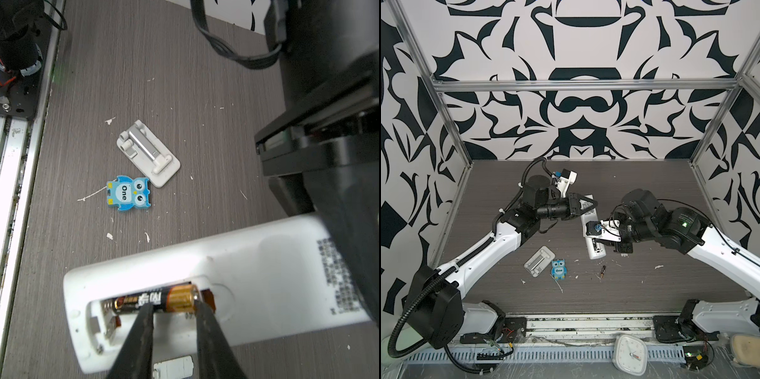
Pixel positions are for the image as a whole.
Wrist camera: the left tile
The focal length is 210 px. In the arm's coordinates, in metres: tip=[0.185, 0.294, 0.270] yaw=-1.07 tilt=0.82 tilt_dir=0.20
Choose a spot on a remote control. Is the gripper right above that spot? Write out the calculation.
Remote control: at (248, 262)
Going straight down, the gripper lands at: (173, 313)
Offset right in the picture ≈ 0.032 m
Offset up in the picture ≈ 0.020 m
Picture right, in the arm's axes = (cos(yaw), sin(yaw)) = (cos(-1.07), sin(-1.07)) = (0.480, -0.877)
Picture up, in the arm's axes = (-sin(yaw), cos(yaw)) = (0.877, 0.480)
Move = offset right × picture right + offset up × picture up = 0.032 × (0.480, -0.877) + 0.020 × (0.877, 0.480) = (0.033, -0.018) m
Goal = tip + move = (0.185, 0.294) + (0.033, -0.018) = (0.218, 0.276) m
Distance to move = √(0.033² + (-0.018)²) = 0.038 m
Lined up (within 0.02 m)? 0.038 ≥ 0.02, so no
